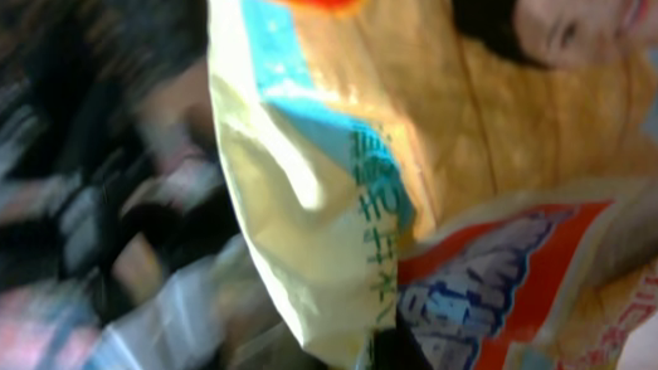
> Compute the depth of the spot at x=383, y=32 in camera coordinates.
3.1 inches
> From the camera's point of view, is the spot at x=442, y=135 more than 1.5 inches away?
Yes
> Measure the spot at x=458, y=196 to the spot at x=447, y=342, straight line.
1.8 inches
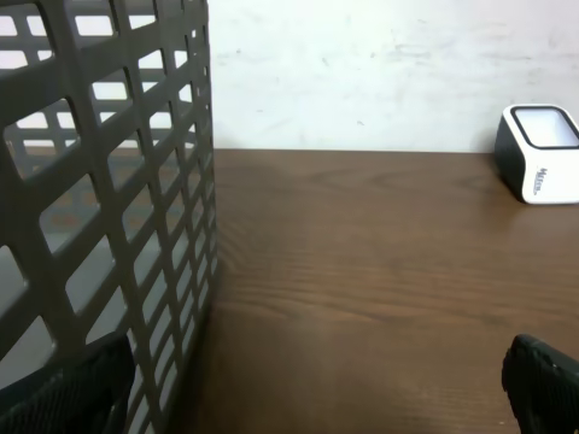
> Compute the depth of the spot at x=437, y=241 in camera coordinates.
15.6 inches
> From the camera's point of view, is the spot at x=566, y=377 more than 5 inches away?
No
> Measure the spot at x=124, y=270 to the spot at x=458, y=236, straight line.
13.6 inches
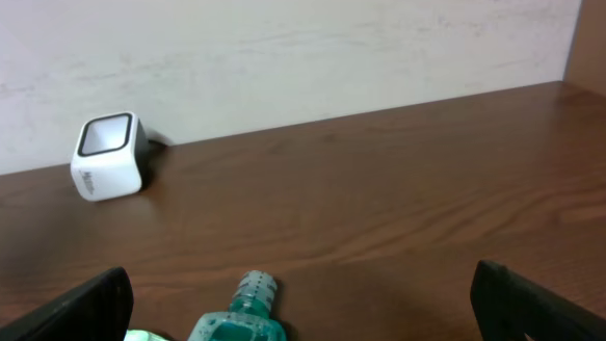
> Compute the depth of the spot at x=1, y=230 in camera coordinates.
17.5 inches
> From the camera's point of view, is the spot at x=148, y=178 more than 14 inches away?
Yes
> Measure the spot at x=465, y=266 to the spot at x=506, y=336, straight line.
9.3 inches
